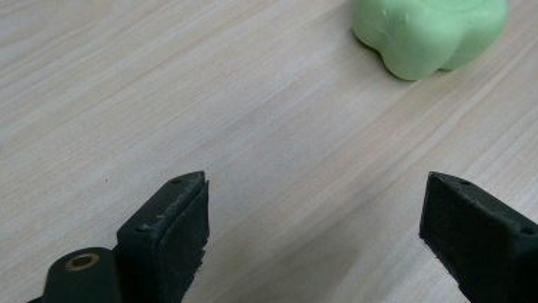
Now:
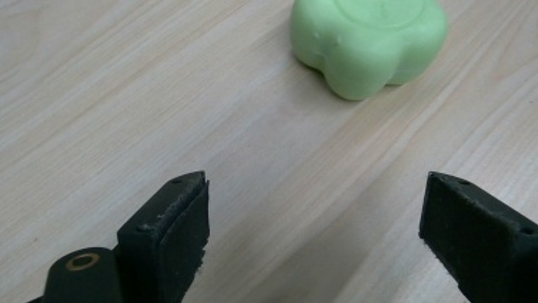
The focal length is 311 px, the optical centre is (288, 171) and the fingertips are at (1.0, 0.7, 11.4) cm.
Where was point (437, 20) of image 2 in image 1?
[500, 7]
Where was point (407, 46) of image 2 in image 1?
[470, 28]
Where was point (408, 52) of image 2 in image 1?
[470, 34]
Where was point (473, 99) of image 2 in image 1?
[518, 90]
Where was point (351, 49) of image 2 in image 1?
[418, 27]
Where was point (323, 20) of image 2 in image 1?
out of view
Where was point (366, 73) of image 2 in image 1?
[428, 51]
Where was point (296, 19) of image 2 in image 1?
out of view
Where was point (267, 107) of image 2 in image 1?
[325, 80]
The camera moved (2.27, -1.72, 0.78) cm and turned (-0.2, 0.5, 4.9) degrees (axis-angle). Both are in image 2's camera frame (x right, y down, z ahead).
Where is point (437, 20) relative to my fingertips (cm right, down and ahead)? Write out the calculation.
Match in image 1: (500, 7)
Lens distortion: small
Corrected for the turn = (500, 7) rotated by (0.2, -0.5, -4.9) degrees = (482, -11)
Parallax in x = 482 - 437 = 45 px
Pixels from centre = 482 - 288 = 194 px
Depth = (focal length * move right - pixels from centre * move ahead) / parallax = (311 * 2.27 - 194 * 0.78) / 45 = (705.97 - 151.32) / 45 = 554.65 / 45 = 12.3 cm
Right of the camera = (x - centre x) * depth / focal length = (437 - 288) * 12.3 / 311 = 5.9 cm
Down from the camera = (y - centre y) * depth / focal length = (20 - 171) * 12.3 / 311 = -6.0 cm
From the fingertips = (right, down, depth) - fingertips = (5.9, -6.0, 12.3) - (1.0, 0.7, 11.4) = (4.9, -6.7, 0.9) cm
Would the fingertips close on that exact spot? no
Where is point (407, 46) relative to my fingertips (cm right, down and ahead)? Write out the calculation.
Match in image 1: (470, 28)
Lens distortion: small
Corrected for the turn = (470, 28) rotated by (0.2, -0.5, -4.9) degrees = (454, 13)
Parallax in x = 454 - 407 = 47 px
Pixels from centre = 454 - 288 = 166 px
Depth = (focal length * move right - pixels from centre * move ahead) / parallax = (311 * 2.27 - 166 * 0.78) / 47 = (705.97 - 129.48) / 47 = 576.49 / 47 = 12.3 cm
Right of the camera = (x - centre x) * depth / focal length = (407 - 288) * 12.3 / 311 = 4.7 cm
Down from the camera = (y - centre y) * depth / focal length = (46 - 171) * 12.3 / 311 = -4.9 cm
From the fingertips = (right, down, depth) - fingertips = (4.7, -4.9, 12.3) - (1.0, 0.7, 11.4) = (3.7, -5.6, 0.9) cm
Would the fingertips close on that exact spot? no
